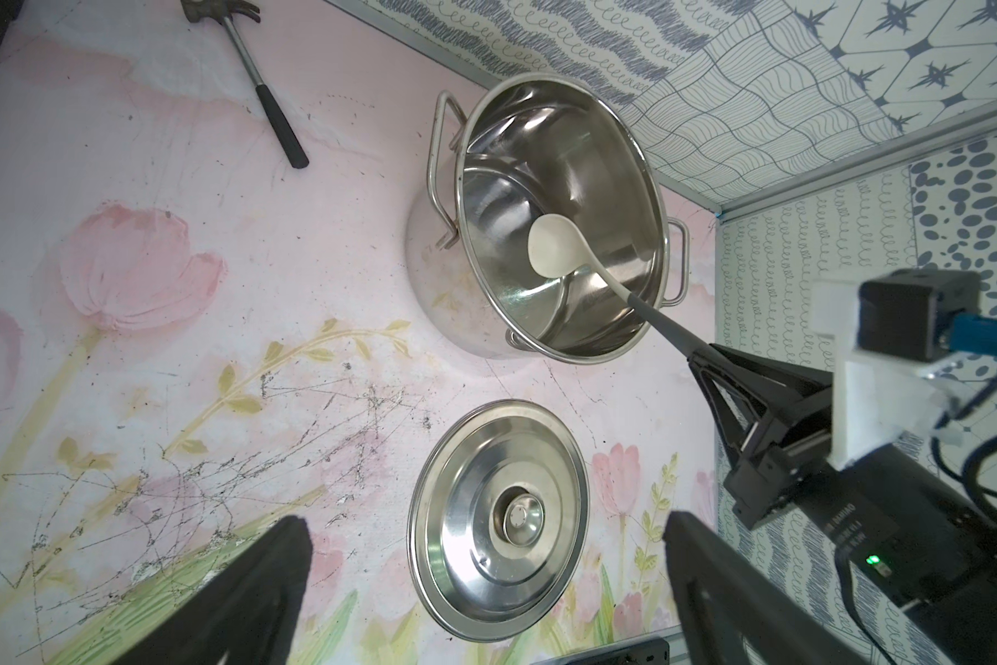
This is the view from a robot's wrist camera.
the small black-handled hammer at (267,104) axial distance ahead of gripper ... 0.371 meters.
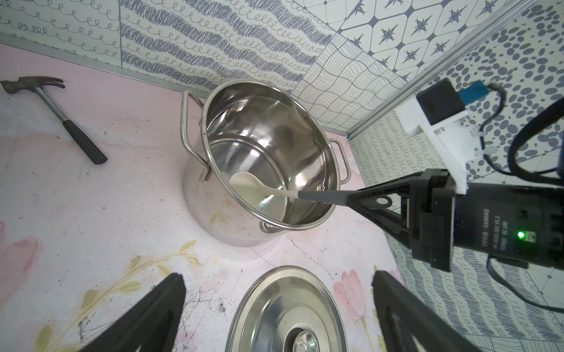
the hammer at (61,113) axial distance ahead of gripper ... 0.258 meters.
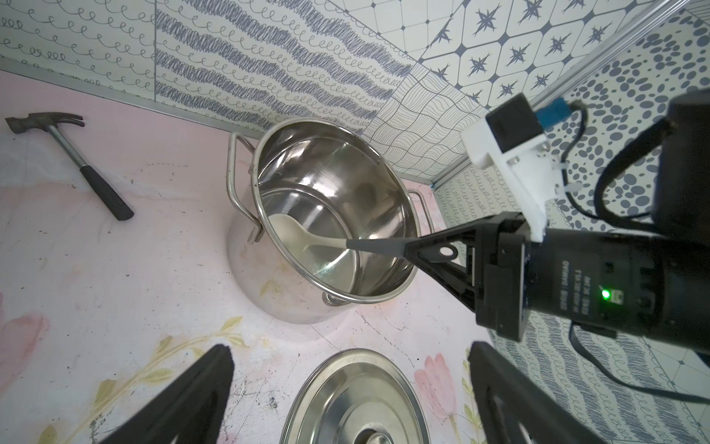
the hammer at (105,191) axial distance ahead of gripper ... 0.237 meters.
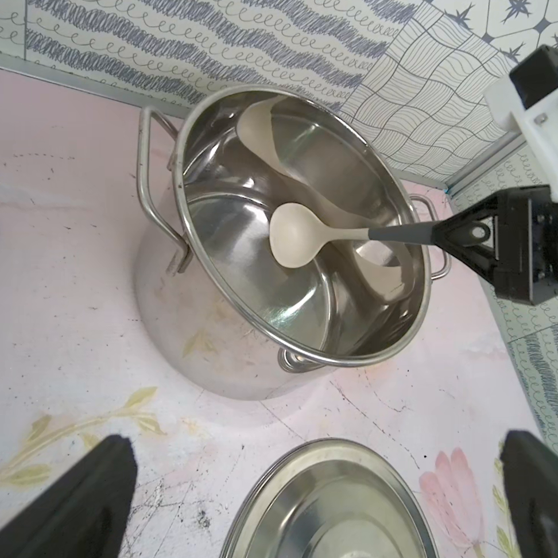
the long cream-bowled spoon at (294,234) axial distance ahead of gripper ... 0.386 meters.
